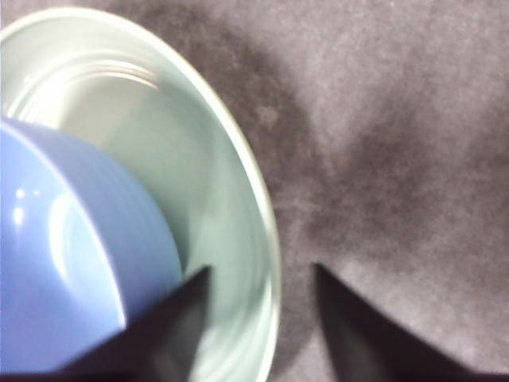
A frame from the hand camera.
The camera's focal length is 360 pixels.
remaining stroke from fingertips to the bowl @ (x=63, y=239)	3 cm
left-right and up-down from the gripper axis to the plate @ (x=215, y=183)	2 cm to the left / 3 cm up
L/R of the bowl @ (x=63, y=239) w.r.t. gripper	Left
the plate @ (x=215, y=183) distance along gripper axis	2 cm
